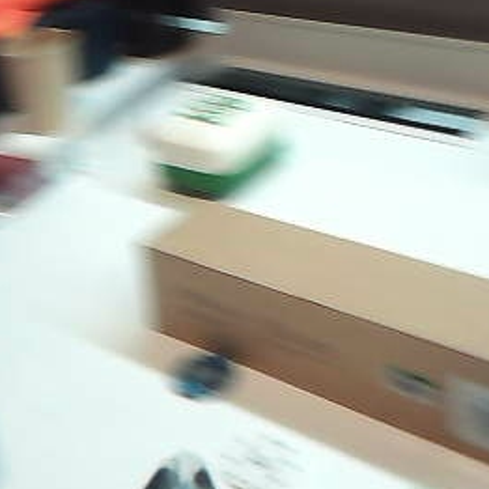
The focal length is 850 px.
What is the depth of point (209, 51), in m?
1.019
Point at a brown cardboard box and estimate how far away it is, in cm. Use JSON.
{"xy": [488, 368], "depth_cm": 41.2}
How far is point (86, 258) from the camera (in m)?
0.649
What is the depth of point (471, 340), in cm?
42.3
